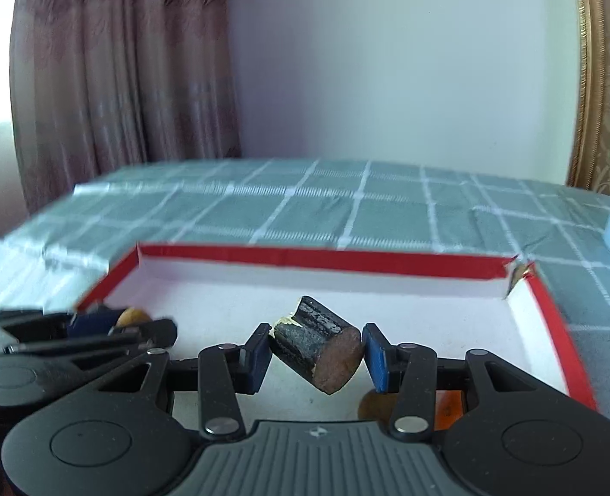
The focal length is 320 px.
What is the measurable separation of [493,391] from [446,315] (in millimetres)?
158

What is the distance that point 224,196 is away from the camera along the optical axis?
43.3 cm

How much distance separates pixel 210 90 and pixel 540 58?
1165 mm

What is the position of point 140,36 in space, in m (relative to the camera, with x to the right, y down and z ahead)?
(-0.529, -0.672, 0.764)

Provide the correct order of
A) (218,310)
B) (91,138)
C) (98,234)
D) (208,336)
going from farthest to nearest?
(91,138) > (98,234) > (218,310) > (208,336)

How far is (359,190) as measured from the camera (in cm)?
42.3

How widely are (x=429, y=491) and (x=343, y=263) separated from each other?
19.7 cm

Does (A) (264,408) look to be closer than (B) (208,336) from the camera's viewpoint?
Yes

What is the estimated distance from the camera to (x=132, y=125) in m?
0.847

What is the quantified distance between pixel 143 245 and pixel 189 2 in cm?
112.2

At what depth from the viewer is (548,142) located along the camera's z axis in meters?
0.719

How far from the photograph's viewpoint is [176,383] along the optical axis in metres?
0.082

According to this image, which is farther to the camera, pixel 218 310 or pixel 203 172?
pixel 203 172

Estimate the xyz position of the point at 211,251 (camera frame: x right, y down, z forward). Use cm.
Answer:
(-7.5, 0.2, 25.1)

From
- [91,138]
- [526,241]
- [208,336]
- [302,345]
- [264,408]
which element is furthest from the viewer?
[91,138]

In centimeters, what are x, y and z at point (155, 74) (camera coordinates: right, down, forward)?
(-48.2, -55.5, 84.2)

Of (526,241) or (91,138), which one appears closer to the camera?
(526,241)

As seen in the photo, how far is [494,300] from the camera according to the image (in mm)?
214

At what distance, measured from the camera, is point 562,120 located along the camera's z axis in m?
0.659

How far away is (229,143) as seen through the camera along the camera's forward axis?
1289 mm

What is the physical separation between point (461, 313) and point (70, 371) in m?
0.228

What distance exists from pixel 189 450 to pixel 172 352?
0.165 m

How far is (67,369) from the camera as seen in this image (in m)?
0.078
